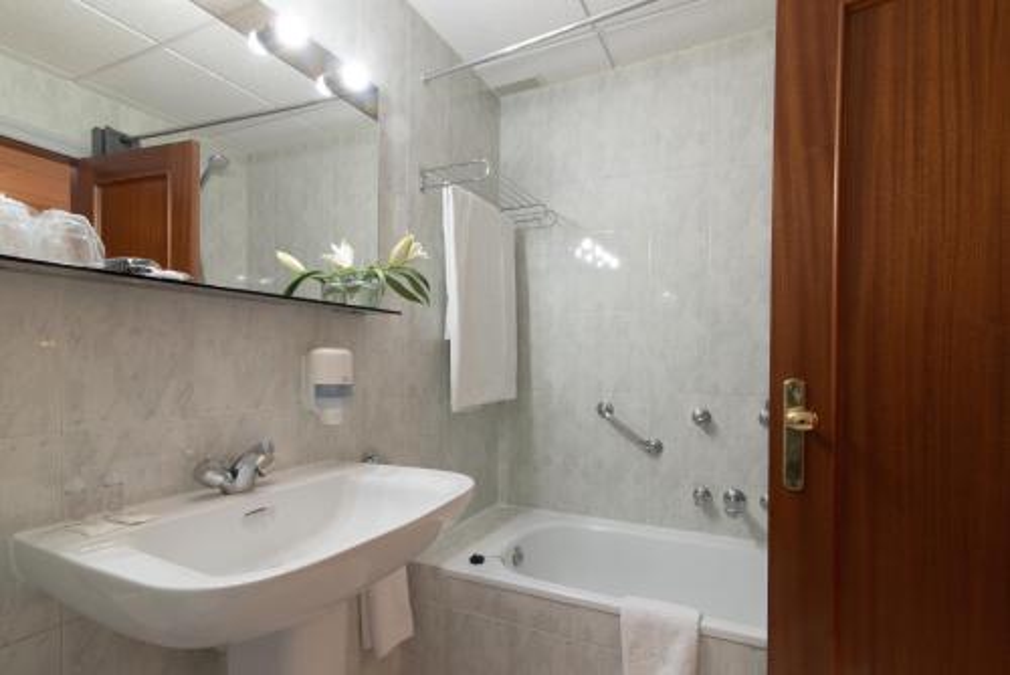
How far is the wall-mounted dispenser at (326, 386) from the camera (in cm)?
120.6
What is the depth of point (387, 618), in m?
1.40
